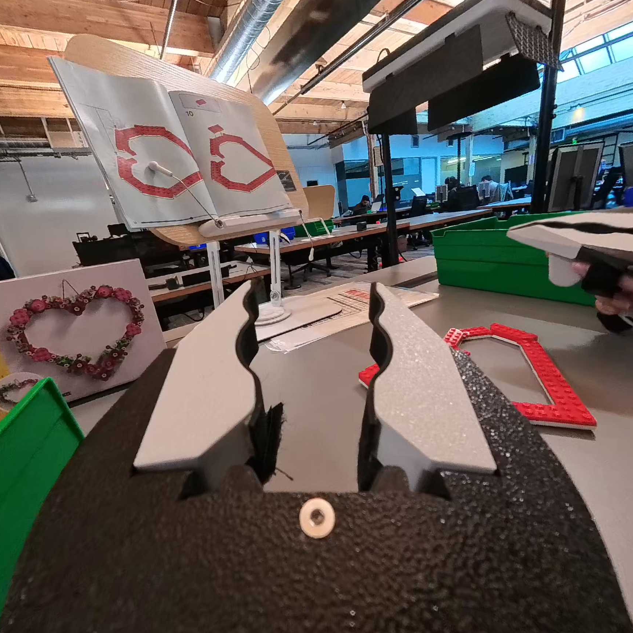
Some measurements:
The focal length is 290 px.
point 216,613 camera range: 40 millimetres
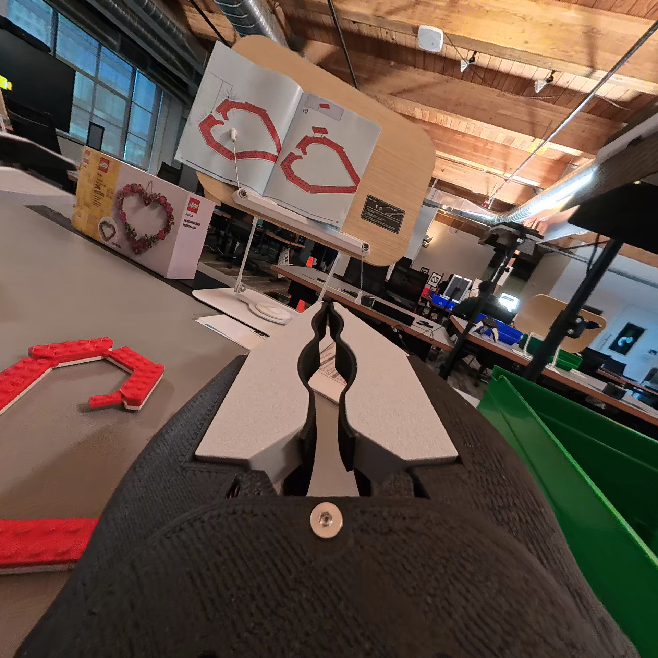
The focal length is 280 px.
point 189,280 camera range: 489 millimetres
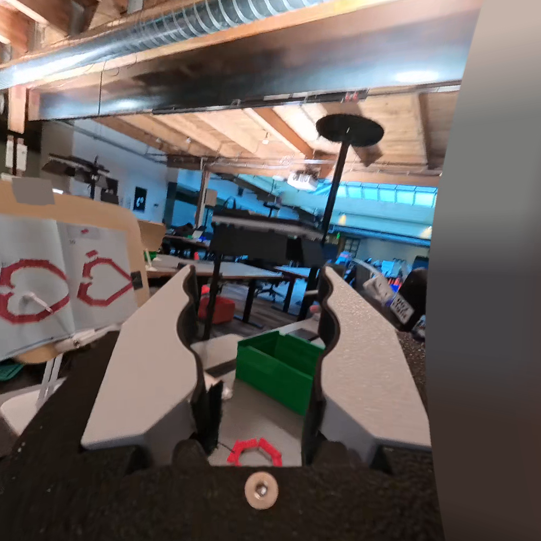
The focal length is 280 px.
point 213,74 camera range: 2924 millimetres
